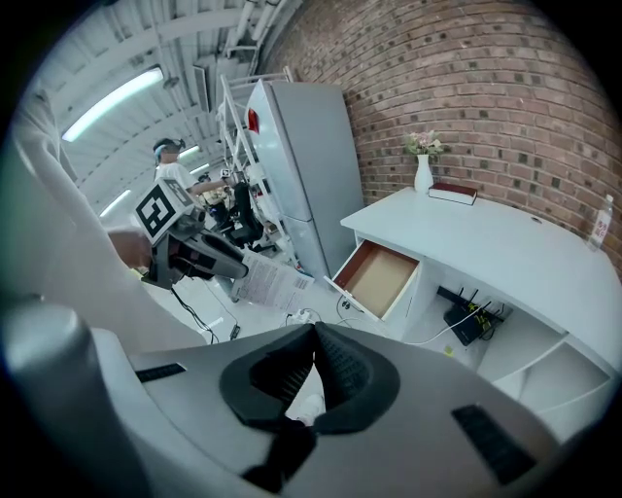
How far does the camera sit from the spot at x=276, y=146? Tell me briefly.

Around 761mm.

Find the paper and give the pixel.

x=272, y=283

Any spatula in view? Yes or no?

No

